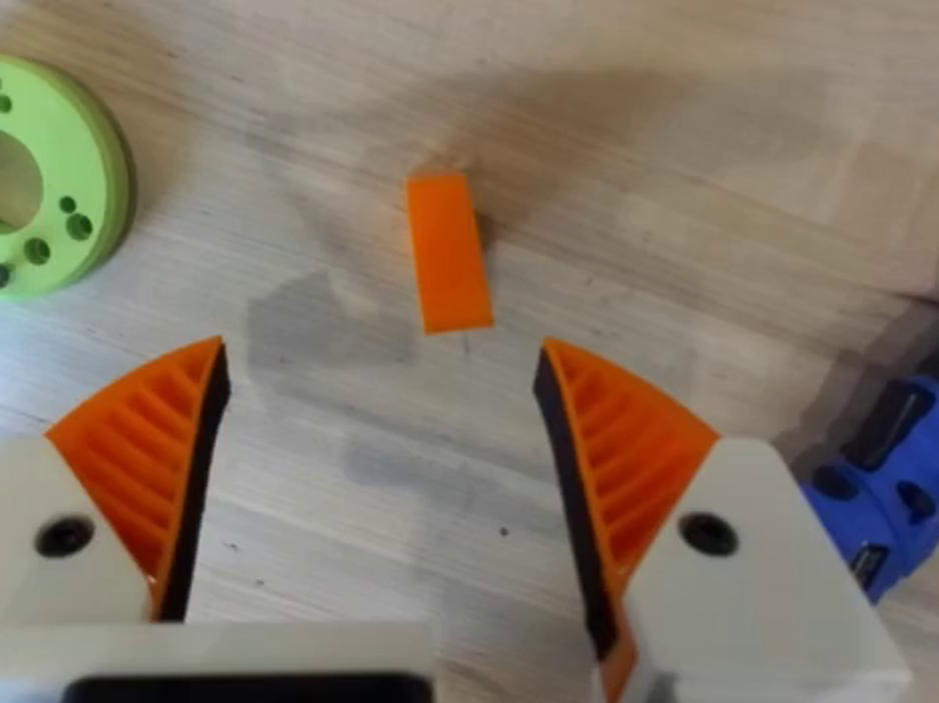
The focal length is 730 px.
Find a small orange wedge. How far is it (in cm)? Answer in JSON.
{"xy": [448, 252], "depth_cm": 21.6}
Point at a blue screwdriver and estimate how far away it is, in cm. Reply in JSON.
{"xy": [920, 450], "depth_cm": 25.7}
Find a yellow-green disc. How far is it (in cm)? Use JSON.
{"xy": [4, 178], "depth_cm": 28.3}
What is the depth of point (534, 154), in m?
0.270
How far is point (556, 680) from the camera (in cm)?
33.7
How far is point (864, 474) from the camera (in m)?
0.265
